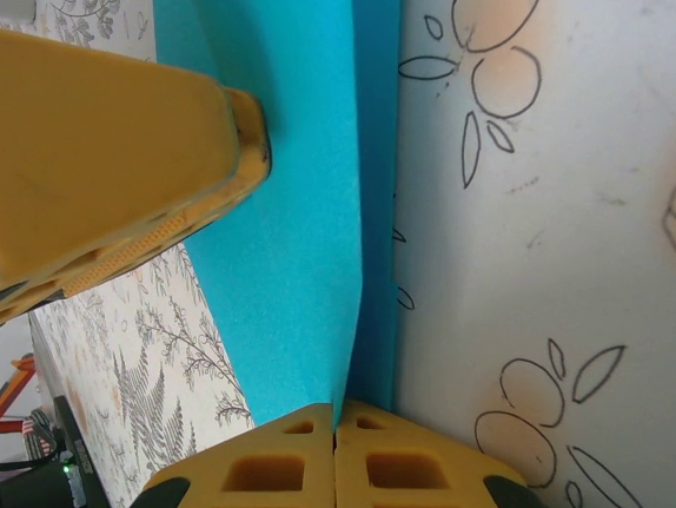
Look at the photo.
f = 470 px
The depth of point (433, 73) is 2.7 in.
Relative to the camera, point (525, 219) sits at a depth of 2.4 in.
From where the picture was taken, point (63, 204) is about 2.4 in away.
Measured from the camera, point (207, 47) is 4.2 in away.
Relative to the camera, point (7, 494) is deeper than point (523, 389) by 12.4 in.
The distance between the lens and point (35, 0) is 10.2 in.
